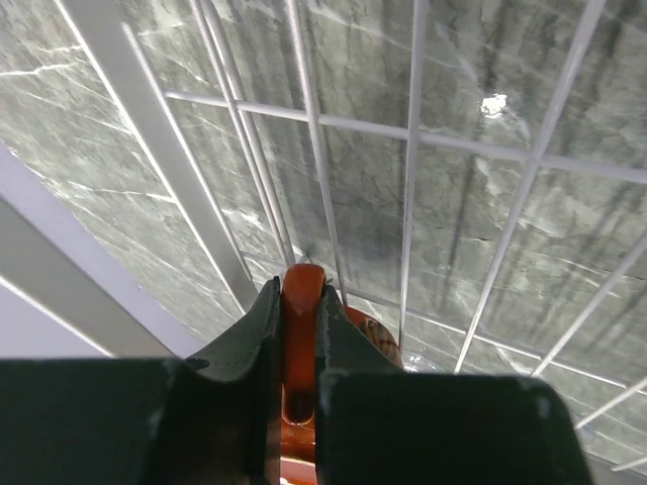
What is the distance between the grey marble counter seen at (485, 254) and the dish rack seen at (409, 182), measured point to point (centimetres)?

5.0 centimetres

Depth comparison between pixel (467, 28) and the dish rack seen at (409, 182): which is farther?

the dish rack seen at (409, 182)

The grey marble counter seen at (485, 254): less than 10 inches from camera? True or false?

true

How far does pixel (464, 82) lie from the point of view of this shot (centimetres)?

12.2 centimetres

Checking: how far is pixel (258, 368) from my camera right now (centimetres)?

7.5 centimetres

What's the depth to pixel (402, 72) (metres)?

0.128 metres

